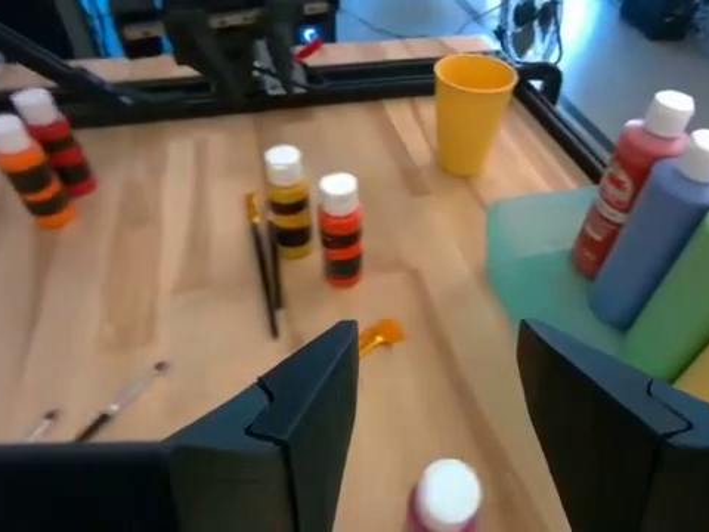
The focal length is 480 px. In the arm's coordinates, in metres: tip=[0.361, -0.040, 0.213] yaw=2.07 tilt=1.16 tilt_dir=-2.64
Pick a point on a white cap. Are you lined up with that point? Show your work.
White cap: pixel (451, 486)
Going straight down, the gripper lands at: (428, 518)
Error right in the image ≈ 0.010 m
Error up in the image ≈ 0.013 m
Image right, in the arm's axes = (cos(yaw), sin(yaw)) = (cos(2.07), sin(2.07)) = (-0.479, 0.878)
Image up, in the arm's axes = (-sin(yaw), cos(yaw)) = (-0.878, -0.479)
Move = error right × image right + error up × image up = 0.010 × (-0.479, 0.878) + 0.013 × (-0.878, -0.479) = (-0.016, 0.003) m
Goal = tip + move = (0.361, -0.040) + (-0.016, 0.003) = (0.345, -0.037) m
Length of the move = √((-0.016)² + 0.003²) = 0.016 m
Lined up (within 0.02 m)? 0.016 < 0.02, so yes
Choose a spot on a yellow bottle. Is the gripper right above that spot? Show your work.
Yellow bottle: pixel (285, 185)
Going straight down, the gripper lands at: (428, 518)
Error right in the image ≈ -0.103 m
Error up in the image ≈ 0.242 m
Image right, in the arm's axes = (cos(yaw), sin(yaw)) = (cos(2.07), sin(2.07)) = (-0.479, 0.878)
Image up, in the arm's axes = (-sin(yaw), cos(yaw)) = (-0.878, -0.479)
Move = error right × image right + error up × image up = -0.103 × (-0.479, 0.878) + 0.242 × (-0.878, -0.479) = (-0.163, -0.206) m
Goal = tip + move = (0.361, -0.040) + (-0.163, -0.206) = (0.198, -0.246) m
Length of the move = √((-0.163)² + (-0.206)²) = 0.263 m
Lined up (within 0.02 m)? 0.263 ≥ 0.02, so no
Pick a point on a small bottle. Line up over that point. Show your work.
Small bottle: pixel (687, 186)
Going straight down, the gripper lands at: (428, 518)
Error right in the image ≈ 0.167 m
Error up in the image ≈ 0.181 m
Image right, in the arm's axes = (cos(yaw), sin(yaw)) = (cos(2.07), sin(2.07)) = (-0.479, 0.878)
Image up, in the arm's axes = (-sin(yaw), cos(yaw)) = (-0.878, -0.479)
Move = error right × image right + error up × image up = 0.167 × (-0.479, 0.878) + 0.181 × (-0.878, -0.479) = (-0.239, 0.060) m
Goal = tip + move = (0.361, -0.040) + (-0.239, 0.060) = (0.122, 0.020) m
Length of the move = √((-0.239)² + 0.060²) = 0.246 m
Lined up to begin with (within 0.02 m)? 0.246 ≥ 0.02, so no
